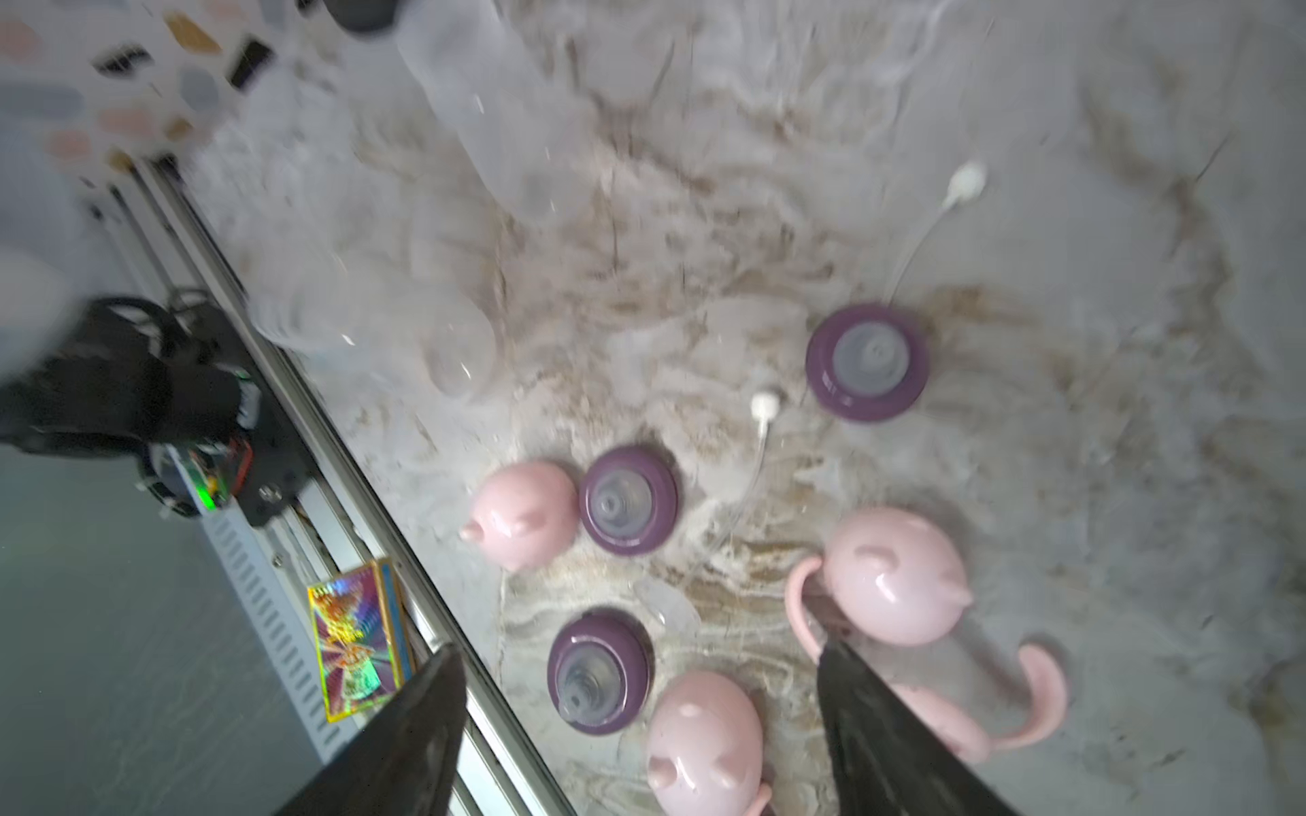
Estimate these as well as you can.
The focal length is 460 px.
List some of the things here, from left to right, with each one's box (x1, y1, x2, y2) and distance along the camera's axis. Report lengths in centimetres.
1. pink bottle cap: [461, 461, 579, 572]; 27.9 cm
2. clear silicone disc: [633, 576, 701, 635]; 29.8 cm
3. pink bottle cap: [647, 671, 771, 816]; 23.8 cm
4. pink bottle cap: [790, 507, 973, 658]; 23.0 cm

